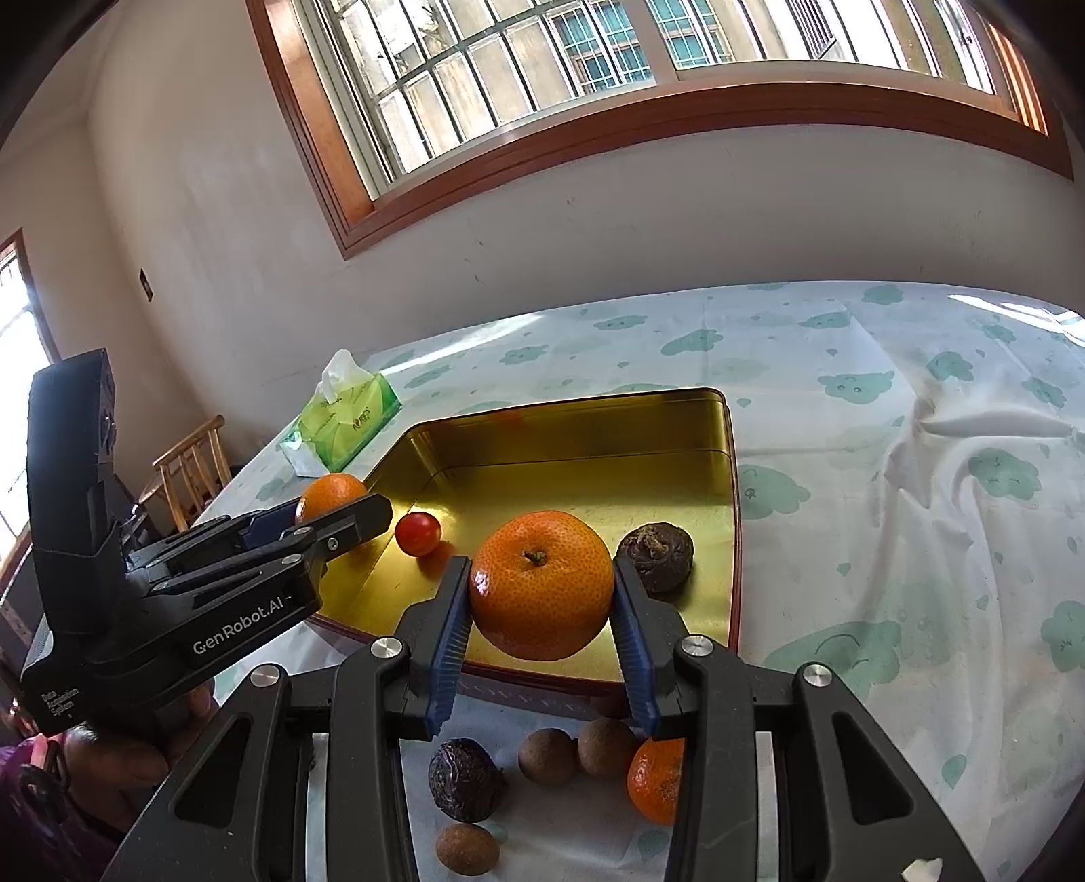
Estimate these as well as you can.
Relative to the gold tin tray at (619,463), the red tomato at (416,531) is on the left in the image.
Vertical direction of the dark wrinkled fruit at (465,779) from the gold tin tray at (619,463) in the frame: down
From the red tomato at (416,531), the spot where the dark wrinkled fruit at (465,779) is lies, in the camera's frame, 5.2 cm right, 7.4 cm down and 13.6 cm back.
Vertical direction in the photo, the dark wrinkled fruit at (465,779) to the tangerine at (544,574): up.
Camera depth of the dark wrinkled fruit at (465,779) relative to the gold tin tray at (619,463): closer.
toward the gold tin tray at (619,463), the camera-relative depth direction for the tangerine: farther
